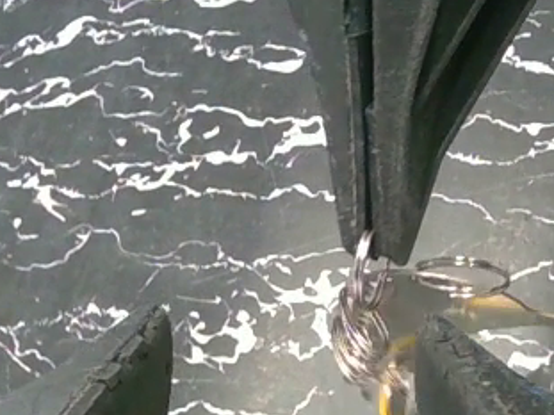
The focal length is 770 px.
[request] How far is pixel 421,207 from me, looking through this camera? Reply in plain English.
[reply] That's 18 cm.
[request] Quick one: pixel 52,98 or pixel 346,81, which is farther out from the camera? Reply in plain English.
[reply] The more distant is pixel 52,98.
[request] Which of the two, pixel 243,262 or pixel 355,20, is further from the camera? Reply in plain English.
[reply] I'd go with pixel 243,262.
